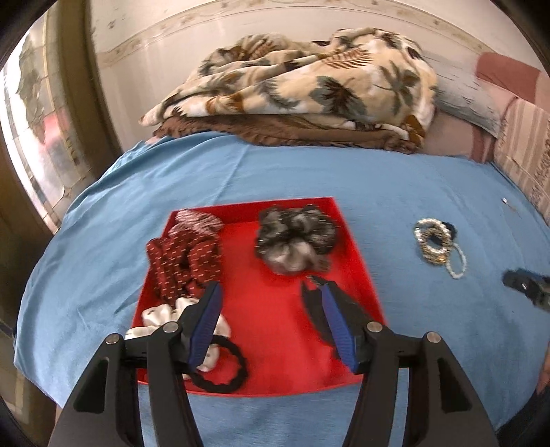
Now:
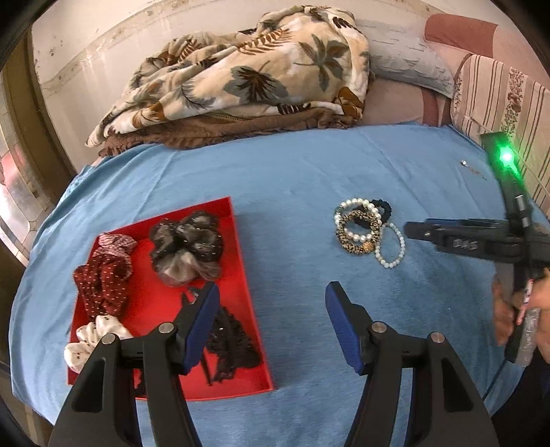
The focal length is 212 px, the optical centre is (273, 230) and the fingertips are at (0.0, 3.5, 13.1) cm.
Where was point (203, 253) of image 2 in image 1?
[319, 245]
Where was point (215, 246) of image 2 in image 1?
[333, 240]
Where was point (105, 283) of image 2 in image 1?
[198, 261]
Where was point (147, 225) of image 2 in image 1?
[241, 209]
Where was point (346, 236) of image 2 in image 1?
[427, 248]
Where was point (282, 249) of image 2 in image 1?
[377, 252]
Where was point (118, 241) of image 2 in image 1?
[204, 220]
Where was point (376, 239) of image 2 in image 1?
[448, 254]
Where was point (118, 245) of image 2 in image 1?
[205, 224]
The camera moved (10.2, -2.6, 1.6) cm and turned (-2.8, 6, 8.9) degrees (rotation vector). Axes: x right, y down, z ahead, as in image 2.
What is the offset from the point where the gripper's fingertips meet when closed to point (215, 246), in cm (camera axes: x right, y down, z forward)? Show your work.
Same point in image 1: (333, 240)
Lens distortion: small
With the camera's turn undone = (333, 240) rotated by (2.8, -6, -8.9) degrees = (310, 222)
Shift in x = 310 - 215 = 95 px
Pixels from centre = 310 - 273 = 37 px
Depth = (focal length · move right - pixels from centre · move ahead) / shift = (212 · 10.2 - 37 · 1.6) / 95 = (2162.4 - 59.2) / 95 = 2103.2 / 95 = 22.1 cm
Right of the camera ≈ -6.2 cm
Down from the camera ≈ 1.7 cm
From the fingertips = (right, down, depth) - fingertips = (-6.2, 1.7, 22.1) - (0.0, 3.5, 13.1) = (-6.2, -1.8, 9.0) cm
Between the fingers? no
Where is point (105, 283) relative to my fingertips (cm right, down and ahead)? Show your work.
Same point in image 1: (198, 261)
Lens distortion: too large to triangulate
Depth ≈ 18.1 cm
Right of the camera ≈ -19.3 cm
Down from the camera ≈ 6.0 cm
From the fingertips = (right, down, depth) - fingertips = (-19.3, 6.0, 18.1) - (0.0, 3.5, 13.1) = (-19.3, 2.5, 5.0) cm
Between the fingers? no
